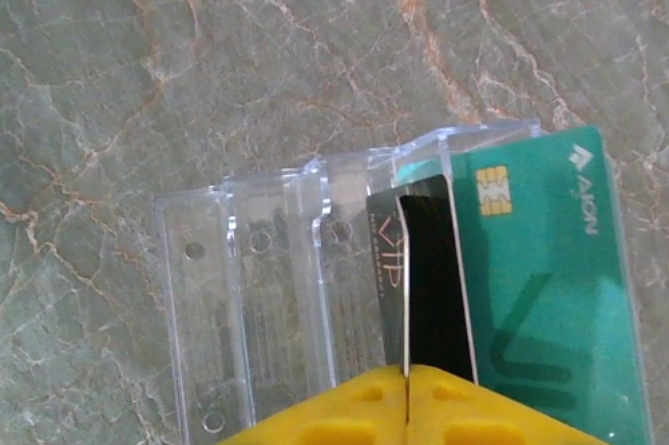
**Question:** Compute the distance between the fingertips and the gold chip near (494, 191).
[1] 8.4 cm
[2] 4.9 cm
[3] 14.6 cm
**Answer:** 2

